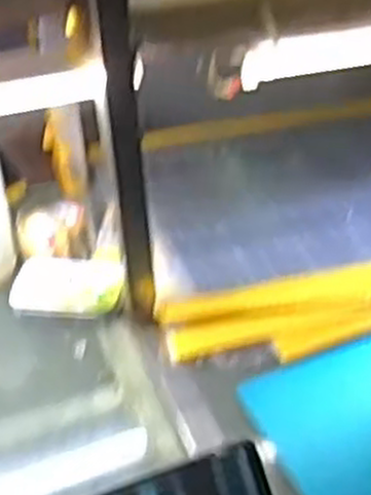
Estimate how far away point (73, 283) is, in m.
0.85
